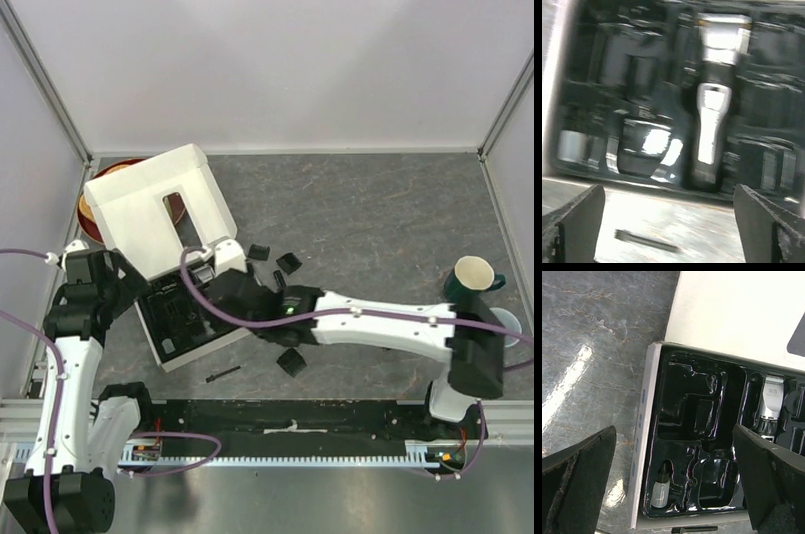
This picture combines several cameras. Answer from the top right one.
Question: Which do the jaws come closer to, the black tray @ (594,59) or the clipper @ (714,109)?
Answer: The clipper.

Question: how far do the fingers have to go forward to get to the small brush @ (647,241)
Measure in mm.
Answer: 50mm in the pointing direction.

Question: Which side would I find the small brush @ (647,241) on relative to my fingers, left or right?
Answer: For the small brush @ (647,241), it's left.

